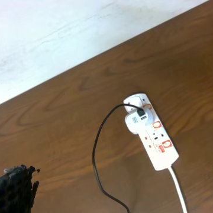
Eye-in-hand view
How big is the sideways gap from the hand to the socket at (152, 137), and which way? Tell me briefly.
8.1 cm to the right, roughly.
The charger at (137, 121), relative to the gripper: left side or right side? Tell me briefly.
Right, I think.
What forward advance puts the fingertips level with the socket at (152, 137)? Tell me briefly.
It's 33.9 cm.
